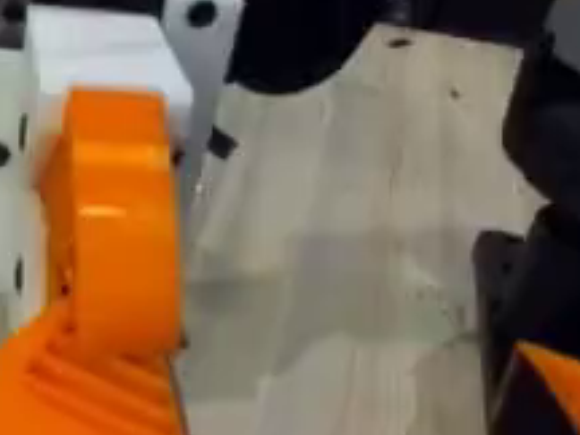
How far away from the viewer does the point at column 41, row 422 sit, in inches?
6

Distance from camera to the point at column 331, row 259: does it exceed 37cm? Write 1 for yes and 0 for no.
1

